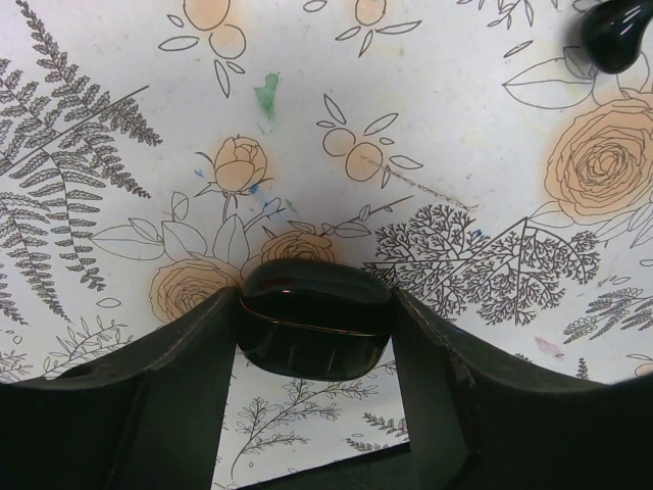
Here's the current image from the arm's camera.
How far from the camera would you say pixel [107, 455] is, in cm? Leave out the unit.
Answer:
6.0
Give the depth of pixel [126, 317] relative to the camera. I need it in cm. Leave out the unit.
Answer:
15.6
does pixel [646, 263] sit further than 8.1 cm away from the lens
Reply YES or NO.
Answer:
YES.
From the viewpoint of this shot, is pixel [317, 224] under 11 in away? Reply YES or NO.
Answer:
YES.
